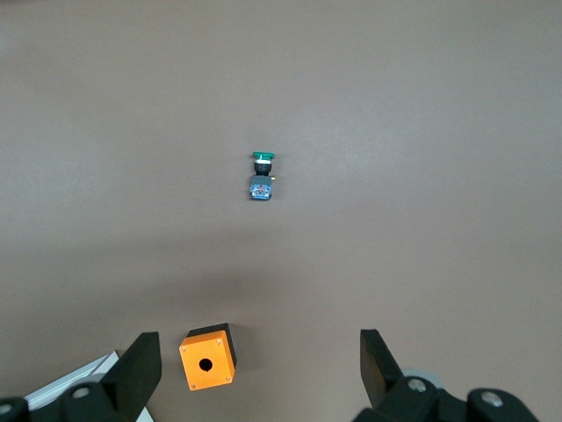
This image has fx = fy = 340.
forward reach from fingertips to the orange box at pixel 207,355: 36.4 centimetres
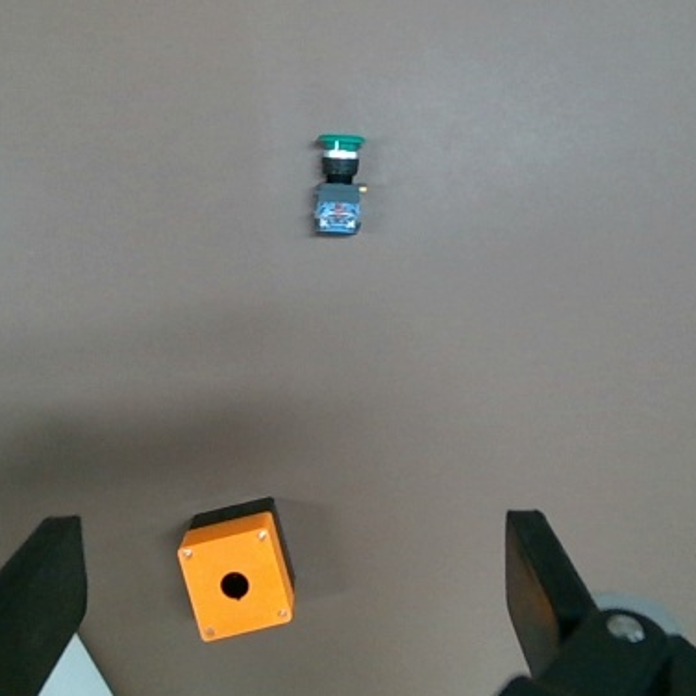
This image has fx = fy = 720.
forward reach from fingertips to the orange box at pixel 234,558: 36.3 centimetres
